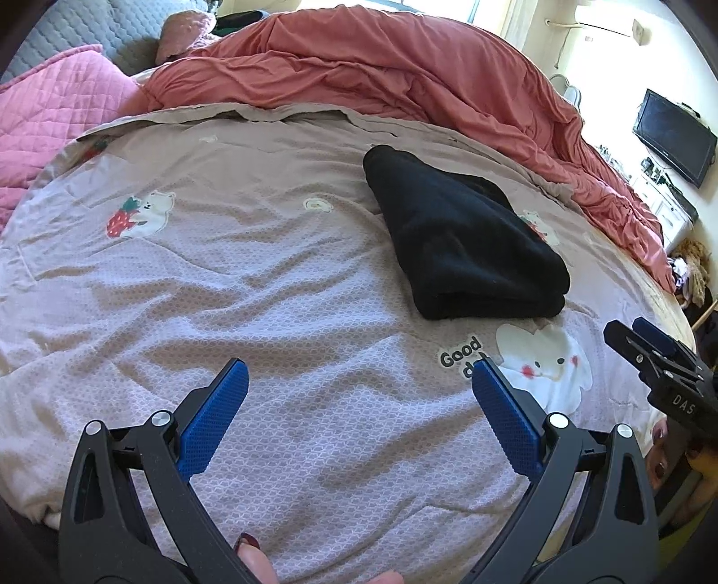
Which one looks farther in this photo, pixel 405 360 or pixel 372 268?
pixel 372 268

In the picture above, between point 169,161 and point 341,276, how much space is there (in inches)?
12.96

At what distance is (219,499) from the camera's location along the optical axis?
98mm

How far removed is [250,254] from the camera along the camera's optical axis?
0.227 metres

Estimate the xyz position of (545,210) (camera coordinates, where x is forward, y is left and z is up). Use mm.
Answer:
(448, -373, 152)

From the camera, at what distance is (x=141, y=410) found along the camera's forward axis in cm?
11.3

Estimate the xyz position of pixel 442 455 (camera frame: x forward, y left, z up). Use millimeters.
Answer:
(142, -52, -104)

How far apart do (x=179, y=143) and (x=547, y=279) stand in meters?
0.561

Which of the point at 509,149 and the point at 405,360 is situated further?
the point at 509,149

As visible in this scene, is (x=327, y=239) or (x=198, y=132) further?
(x=198, y=132)

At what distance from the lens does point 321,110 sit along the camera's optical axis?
1.573 ft

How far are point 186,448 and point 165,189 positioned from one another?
13.21 inches

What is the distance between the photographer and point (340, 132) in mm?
484

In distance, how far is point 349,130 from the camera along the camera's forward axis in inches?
19.64

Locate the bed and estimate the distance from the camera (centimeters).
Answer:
[269,292], 19.9 centimeters

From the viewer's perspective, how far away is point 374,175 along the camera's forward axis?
0.314 meters

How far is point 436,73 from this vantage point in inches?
20.07

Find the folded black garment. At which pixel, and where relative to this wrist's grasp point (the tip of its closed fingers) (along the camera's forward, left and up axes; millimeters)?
(461, 251), offset (85, -85, 64)

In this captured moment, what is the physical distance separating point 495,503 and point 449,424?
68mm
